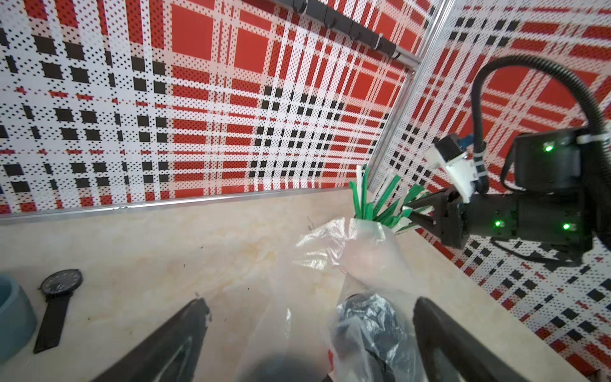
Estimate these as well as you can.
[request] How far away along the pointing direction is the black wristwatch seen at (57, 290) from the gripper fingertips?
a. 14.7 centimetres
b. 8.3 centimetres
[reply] a
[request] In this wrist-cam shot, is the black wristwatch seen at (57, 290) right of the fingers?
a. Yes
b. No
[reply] b
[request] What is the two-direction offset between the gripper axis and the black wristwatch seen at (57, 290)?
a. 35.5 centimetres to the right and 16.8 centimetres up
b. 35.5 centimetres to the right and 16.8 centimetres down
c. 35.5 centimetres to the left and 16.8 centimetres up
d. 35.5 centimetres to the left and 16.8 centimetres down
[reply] d
